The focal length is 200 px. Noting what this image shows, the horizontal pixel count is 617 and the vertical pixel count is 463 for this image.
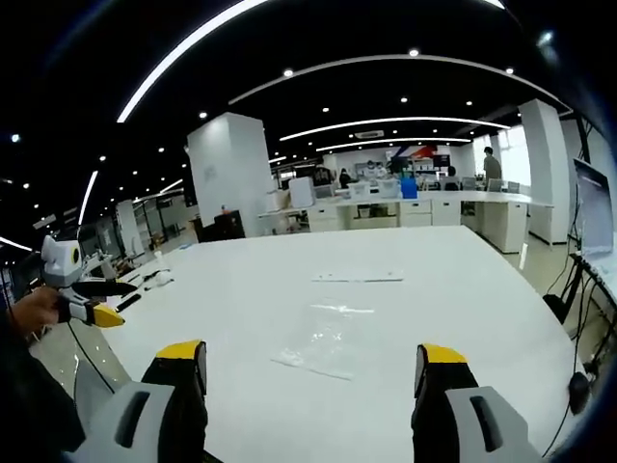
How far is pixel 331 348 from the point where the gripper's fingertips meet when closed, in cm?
29.0

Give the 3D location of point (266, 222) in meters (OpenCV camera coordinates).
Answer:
(-0.689, -0.404, 3.192)

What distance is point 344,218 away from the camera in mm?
2865

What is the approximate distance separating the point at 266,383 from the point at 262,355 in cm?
7.8

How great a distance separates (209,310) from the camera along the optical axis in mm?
577

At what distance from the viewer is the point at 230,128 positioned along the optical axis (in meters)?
2.46

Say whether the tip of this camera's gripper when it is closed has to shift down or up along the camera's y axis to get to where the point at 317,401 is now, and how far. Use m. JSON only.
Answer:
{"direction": "down", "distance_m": 0.192}

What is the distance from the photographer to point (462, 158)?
5.28 metres

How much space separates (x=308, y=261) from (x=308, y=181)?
194.1cm

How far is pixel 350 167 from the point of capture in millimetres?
6349

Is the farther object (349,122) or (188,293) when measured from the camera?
(349,122)

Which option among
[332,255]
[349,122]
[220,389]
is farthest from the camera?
[349,122]

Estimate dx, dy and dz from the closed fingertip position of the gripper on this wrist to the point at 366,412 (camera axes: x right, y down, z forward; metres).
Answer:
(0.074, 0.191, 0.094)

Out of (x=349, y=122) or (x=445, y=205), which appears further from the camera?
(x=349, y=122)

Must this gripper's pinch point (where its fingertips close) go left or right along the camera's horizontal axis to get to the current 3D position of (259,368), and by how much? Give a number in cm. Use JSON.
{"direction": "left", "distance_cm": 10.9}

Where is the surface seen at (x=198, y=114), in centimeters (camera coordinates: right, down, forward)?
(-176.2, -210.9, 234.5)

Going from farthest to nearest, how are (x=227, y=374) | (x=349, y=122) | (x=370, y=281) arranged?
1. (x=349, y=122)
2. (x=370, y=281)
3. (x=227, y=374)

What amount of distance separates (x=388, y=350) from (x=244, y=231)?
2.82 m

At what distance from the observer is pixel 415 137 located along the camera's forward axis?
5.39 metres

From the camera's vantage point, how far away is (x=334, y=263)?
2.584ft

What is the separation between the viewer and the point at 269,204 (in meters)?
2.83

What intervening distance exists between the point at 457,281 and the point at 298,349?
0.49m

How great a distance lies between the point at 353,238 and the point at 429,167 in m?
6.61

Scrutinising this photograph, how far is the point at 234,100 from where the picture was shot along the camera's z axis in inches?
89.19

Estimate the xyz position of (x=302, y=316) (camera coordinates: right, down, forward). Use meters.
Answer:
(-0.019, 0.175, 0.495)

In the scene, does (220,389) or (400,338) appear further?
(400,338)

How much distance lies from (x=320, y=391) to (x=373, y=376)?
9.4 centimetres
